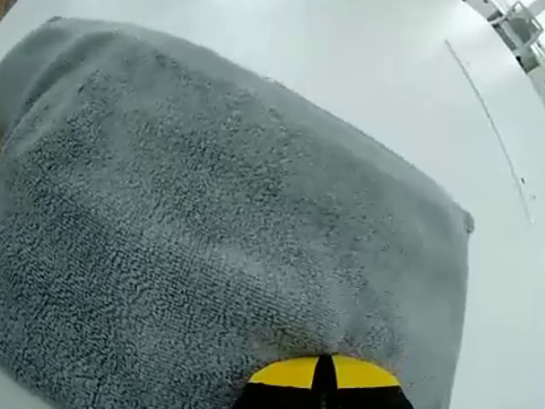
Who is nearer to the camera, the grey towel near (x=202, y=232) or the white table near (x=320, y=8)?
The grey towel, by the look of it.

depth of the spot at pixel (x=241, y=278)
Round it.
10 centimeters or so.

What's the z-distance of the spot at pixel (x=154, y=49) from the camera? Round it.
Estimated at 13 centimeters.

